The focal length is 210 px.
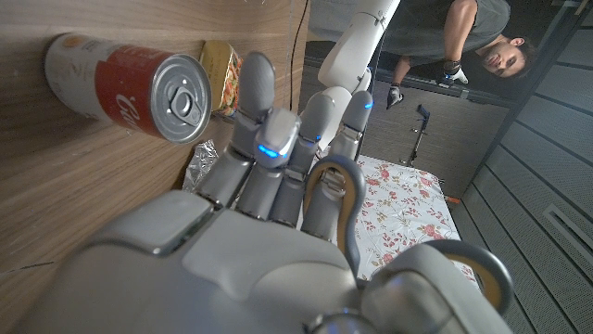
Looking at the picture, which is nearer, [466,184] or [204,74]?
[204,74]

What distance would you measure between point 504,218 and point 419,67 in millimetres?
1274

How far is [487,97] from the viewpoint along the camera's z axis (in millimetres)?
1698

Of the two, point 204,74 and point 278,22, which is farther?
point 278,22

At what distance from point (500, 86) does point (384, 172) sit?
135.7 cm

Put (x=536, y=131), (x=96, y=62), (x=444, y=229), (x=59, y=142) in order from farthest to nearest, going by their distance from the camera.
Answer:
(x=536, y=131) > (x=444, y=229) > (x=59, y=142) > (x=96, y=62)

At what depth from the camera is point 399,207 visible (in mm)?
1026

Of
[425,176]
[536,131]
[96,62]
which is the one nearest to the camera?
[96,62]

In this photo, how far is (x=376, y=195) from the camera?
1.075 metres

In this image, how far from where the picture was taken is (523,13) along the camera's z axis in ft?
4.730

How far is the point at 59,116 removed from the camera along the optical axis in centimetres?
17.8

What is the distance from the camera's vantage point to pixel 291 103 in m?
0.838

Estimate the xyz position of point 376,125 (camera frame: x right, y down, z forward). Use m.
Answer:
(0.740, -0.432, 1.996)

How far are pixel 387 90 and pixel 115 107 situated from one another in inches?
80.77

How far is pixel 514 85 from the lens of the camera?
1638mm

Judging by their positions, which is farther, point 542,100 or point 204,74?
point 542,100

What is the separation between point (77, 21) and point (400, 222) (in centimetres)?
106.9

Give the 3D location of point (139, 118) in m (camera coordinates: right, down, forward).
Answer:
(-0.121, -0.039, 0.155)

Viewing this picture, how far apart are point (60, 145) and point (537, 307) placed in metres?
1.968

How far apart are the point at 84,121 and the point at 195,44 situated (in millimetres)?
176

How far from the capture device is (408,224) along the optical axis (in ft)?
3.102

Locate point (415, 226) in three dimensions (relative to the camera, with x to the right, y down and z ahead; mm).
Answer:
(527, 223, 941)

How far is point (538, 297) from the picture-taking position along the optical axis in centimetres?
117.1
